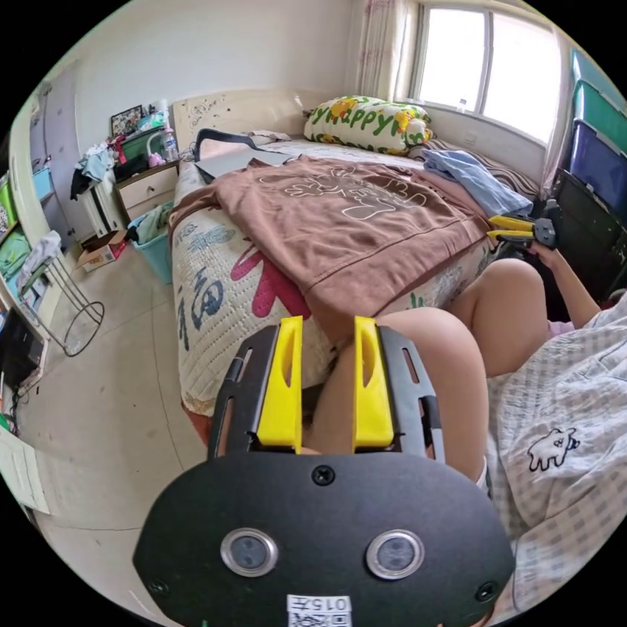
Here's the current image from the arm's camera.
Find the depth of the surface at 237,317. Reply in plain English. Along the camera's viewing axis, the surface at 237,317 is 23.1 centimeters out.
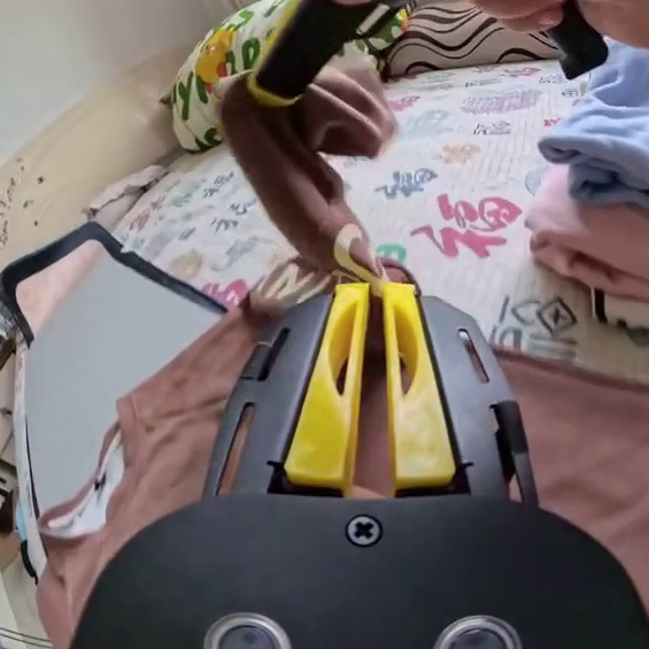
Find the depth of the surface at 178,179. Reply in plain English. Along the camera's viewing axis, the surface at 178,179 is 125.9 centimeters out.
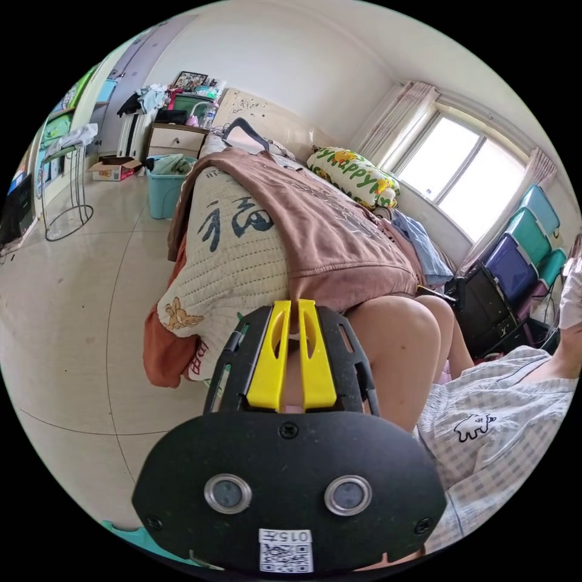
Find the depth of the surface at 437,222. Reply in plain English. Along the camera's viewing axis, the surface at 437,222 is 148.2 centimeters out.
